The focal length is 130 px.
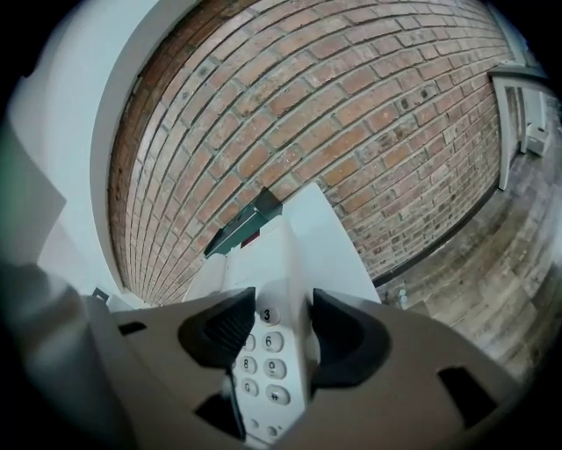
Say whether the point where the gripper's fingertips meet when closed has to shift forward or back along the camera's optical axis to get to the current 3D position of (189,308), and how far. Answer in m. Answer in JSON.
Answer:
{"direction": "back", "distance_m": 0.056}

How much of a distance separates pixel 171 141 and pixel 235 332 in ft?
1.718

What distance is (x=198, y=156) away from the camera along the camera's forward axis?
340 millimetres

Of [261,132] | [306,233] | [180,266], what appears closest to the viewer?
[306,233]

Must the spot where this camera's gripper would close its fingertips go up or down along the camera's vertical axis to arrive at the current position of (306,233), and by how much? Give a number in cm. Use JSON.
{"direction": "up", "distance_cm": 3.8}

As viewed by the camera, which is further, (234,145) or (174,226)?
(174,226)

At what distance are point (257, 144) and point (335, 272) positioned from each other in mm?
349

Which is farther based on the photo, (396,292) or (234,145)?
(396,292)

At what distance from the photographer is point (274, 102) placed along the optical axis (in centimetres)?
26.2

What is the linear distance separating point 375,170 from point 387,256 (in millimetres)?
428

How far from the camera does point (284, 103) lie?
263 mm

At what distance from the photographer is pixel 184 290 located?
85.1 centimetres

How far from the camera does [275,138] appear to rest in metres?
0.313

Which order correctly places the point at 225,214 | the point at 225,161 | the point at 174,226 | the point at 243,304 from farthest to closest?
the point at 174,226, the point at 225,214, the point at 225,161, the point at 243,304

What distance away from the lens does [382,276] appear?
0.595 m

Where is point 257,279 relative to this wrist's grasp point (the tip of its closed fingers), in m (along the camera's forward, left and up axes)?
(0.005, 0.014, 0.004)

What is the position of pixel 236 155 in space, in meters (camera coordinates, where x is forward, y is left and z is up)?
(0.339, 0.128, 0.197)

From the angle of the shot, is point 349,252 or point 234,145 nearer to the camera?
point 349,252

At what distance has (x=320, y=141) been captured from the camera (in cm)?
31.0

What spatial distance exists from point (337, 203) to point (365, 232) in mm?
179

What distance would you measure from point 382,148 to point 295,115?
0.262 meters

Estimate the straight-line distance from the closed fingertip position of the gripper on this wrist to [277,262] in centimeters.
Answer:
2.2

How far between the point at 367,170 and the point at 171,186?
2.170 ft

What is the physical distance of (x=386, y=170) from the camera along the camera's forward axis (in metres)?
0.331

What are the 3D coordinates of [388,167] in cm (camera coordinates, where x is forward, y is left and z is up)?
(32.5, -32.8, 17.7)

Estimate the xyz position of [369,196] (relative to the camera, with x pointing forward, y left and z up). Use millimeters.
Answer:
(382, -284, 93)

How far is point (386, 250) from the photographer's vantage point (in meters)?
0.507
